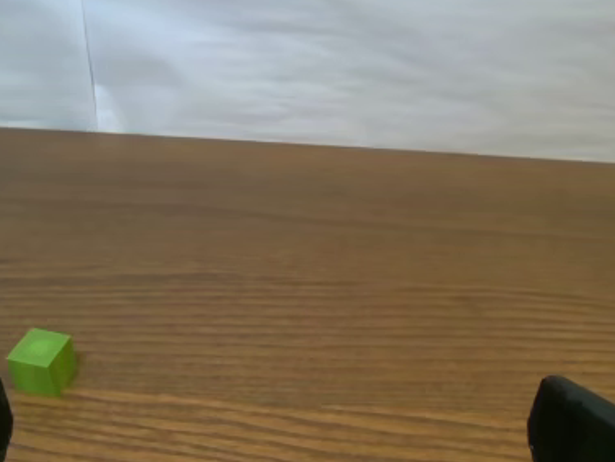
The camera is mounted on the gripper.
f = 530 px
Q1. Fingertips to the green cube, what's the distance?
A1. 9.4 inches.

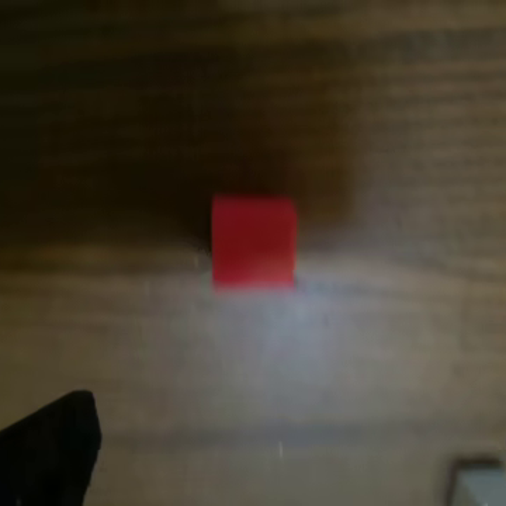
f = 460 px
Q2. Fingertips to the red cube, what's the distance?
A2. 2.6 inches.

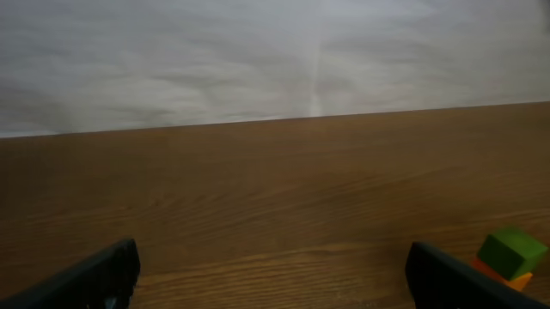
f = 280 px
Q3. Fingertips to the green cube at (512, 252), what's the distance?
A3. 8.6 inches.

